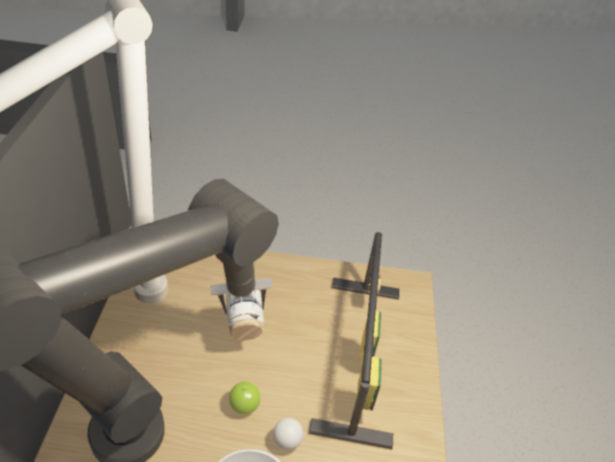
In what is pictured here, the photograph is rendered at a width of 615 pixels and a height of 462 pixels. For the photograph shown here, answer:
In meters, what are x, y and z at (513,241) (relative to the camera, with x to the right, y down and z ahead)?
(0.872, 0.043, 2.460)

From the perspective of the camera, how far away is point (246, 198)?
0.92 meters

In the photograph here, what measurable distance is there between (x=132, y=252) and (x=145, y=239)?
0.102 ft

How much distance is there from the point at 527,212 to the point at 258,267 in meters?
1.64

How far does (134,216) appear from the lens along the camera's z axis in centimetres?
113.2

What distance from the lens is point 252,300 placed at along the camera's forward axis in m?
1.16

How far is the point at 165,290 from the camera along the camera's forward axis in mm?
1296

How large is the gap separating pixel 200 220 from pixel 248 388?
15.54 inches

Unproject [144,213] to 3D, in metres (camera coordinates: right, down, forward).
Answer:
(-0.320, -0.035, 1.127)

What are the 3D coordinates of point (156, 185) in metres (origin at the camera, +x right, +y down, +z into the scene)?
(-0.667, -0.201, 2.526)

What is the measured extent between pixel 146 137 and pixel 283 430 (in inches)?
22.91

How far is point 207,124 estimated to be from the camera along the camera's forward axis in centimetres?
289.6

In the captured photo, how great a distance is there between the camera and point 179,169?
8.586 ft

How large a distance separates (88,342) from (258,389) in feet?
1.41

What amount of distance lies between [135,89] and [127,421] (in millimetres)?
541

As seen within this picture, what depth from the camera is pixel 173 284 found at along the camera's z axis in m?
1.34

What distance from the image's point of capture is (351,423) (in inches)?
41.96

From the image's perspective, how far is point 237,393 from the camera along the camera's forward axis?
1088 millimetres
